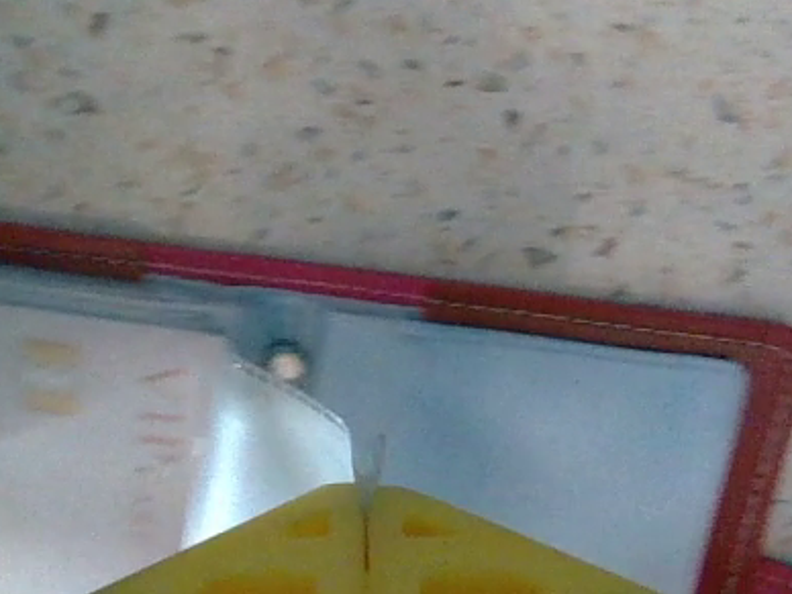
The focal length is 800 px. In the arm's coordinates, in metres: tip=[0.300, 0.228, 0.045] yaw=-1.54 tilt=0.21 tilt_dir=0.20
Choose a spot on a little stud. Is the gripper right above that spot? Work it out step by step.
Little stud: at (288, 362)
Where the gripper would land: (373, 416)
Error right in the image ≈ -0.012 m
Error up in the image ≈ 0.008 m
Image right, in the arm's axes = (cos(yaw), sin(yaw)) = (cos(-1.54), sin(-1.54)) = (0.031, -1.000)
Image up, in the arm's axes = (-sin(yaw), cos(yaw)) = (1.000, 0.031)
Move = error right · image right + error up · image up = -0.012 · (0.031, -1.000) + 0.008 · (1.000, 0.031) = (0.008, 0.012) m
Target = tip + move = (0.300, 0.228) + (0.008, 0.012) = (0.308, 0.240) m
Distance to move = √(0.008² + 0.012²) = 0.014 m
Lined up (within 0.02 m)? 0.014 < 0.02, so yes
